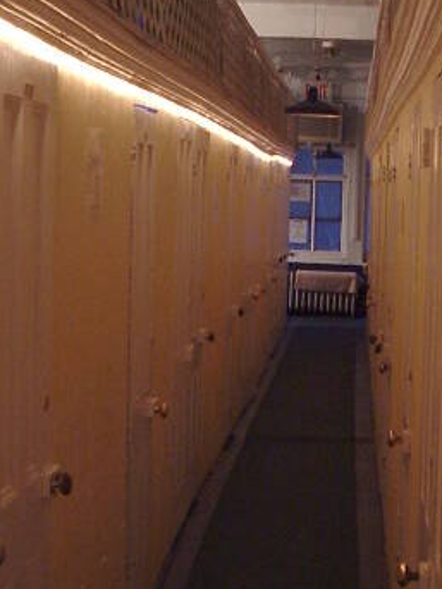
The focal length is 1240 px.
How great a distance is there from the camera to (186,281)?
7.33 meters

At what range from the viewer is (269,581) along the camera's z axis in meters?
6.66

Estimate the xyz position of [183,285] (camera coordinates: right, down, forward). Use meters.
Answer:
(-0.21, -0.05, 7.18)

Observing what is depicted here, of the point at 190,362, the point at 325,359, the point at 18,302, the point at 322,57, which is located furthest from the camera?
the point at 322,57

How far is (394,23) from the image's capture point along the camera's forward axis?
624cm

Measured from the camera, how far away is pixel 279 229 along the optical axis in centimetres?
1744

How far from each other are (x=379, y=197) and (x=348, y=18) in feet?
13.7

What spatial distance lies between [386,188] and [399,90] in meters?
3.66

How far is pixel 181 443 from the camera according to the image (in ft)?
24.1

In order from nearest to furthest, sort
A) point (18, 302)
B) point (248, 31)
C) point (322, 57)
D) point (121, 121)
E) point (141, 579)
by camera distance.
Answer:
point (18, 302)
point (121, 121)
point (141, 579)
point (248, 31)
point (322, 57)

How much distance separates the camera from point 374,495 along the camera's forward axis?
859cm

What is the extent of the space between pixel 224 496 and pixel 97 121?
14.7 ft

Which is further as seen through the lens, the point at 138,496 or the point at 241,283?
the point at 241,283

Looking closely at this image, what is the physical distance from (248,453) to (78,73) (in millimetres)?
6173

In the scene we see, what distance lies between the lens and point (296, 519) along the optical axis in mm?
7954

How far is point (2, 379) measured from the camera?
11.4ft

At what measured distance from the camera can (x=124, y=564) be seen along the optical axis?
5.43 meters

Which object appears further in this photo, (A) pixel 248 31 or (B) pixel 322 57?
(B) pixel 322 57

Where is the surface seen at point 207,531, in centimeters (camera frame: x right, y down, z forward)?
(-8, 146, 762)

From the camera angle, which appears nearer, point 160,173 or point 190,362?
point 160,173

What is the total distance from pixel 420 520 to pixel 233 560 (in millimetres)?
3246

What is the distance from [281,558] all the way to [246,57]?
14.8ft

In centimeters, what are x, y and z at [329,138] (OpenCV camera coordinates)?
(194, -278, 2214)
